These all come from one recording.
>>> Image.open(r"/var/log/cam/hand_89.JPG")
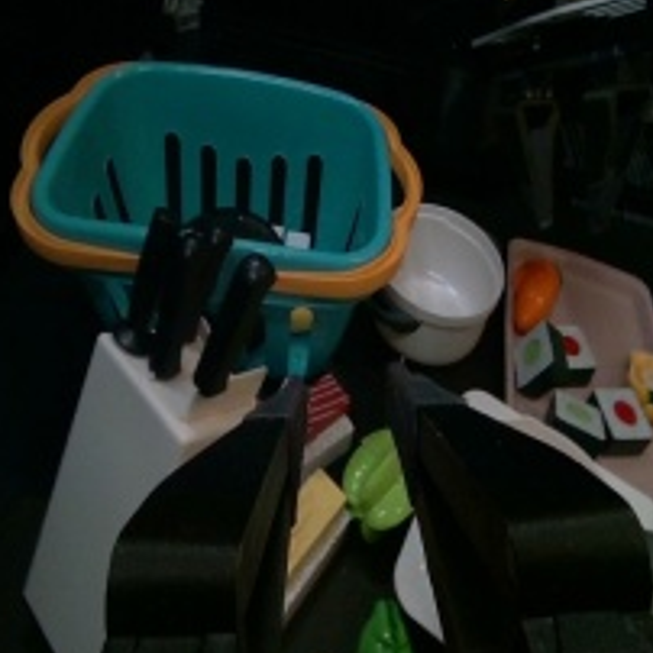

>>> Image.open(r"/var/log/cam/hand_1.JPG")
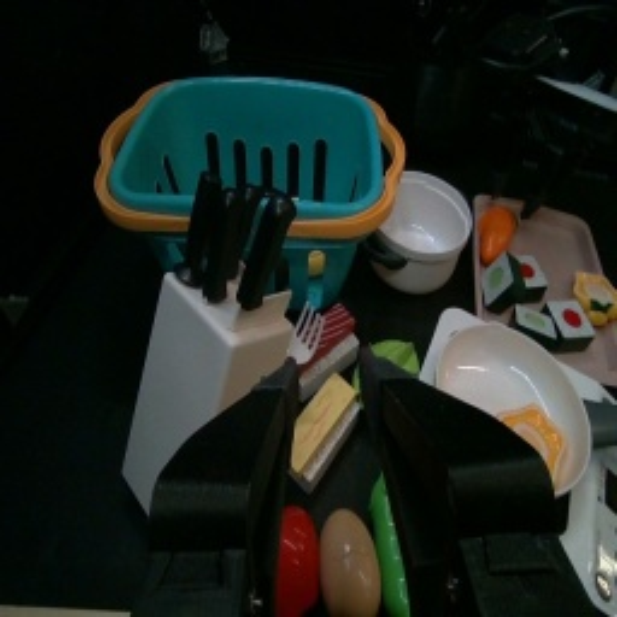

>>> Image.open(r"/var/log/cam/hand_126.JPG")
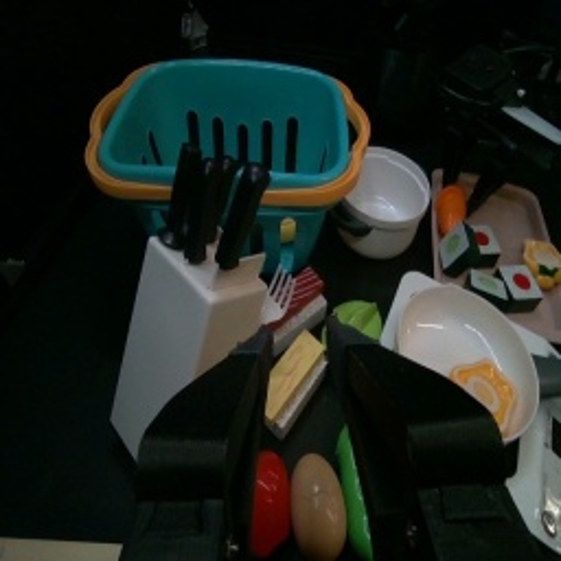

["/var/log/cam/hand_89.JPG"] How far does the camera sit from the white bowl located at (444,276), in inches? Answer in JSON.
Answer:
{"result_in": 20.9}
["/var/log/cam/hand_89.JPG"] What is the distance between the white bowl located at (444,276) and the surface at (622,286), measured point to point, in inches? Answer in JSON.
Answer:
{"result_in": 8.7}
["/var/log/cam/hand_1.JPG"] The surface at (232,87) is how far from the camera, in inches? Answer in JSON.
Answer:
{"result_in": 17.7}
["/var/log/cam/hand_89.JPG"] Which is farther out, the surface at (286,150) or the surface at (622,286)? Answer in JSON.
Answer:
{"result": "surface at (622,286)"}
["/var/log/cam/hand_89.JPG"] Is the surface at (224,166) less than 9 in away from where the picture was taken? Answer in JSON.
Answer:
{"result": false}
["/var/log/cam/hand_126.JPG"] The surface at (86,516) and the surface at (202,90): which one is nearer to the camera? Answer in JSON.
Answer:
{"result": "surface at (86,516)"}
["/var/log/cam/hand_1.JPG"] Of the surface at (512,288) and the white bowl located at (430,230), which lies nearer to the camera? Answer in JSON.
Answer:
{"result": "surface at (512,288)"}
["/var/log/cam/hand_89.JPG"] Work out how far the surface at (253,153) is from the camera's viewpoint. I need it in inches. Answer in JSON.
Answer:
{"result_in": 19.0}
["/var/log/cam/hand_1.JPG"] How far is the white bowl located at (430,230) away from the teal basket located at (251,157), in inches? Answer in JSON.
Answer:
{"result_in": 9.8}
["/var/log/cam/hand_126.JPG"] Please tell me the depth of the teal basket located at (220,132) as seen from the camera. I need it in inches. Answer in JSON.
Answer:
{"result_in": 19.0}
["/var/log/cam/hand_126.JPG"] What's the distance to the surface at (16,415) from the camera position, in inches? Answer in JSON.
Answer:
{"result_in": 12.9}
